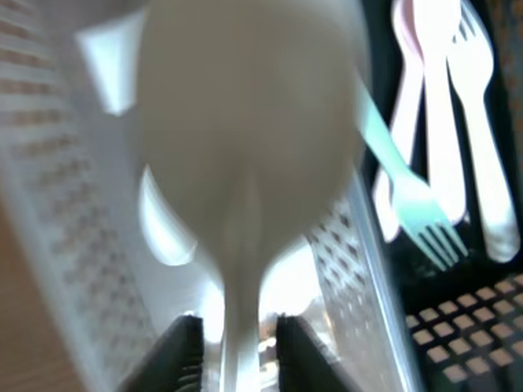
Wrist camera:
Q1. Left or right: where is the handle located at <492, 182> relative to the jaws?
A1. Right.

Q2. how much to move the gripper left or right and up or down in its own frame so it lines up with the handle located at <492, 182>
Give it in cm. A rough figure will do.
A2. 15 centimeters to the right / 4 centimeters down.

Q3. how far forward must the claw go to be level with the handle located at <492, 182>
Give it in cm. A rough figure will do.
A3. ~16 centimeters.

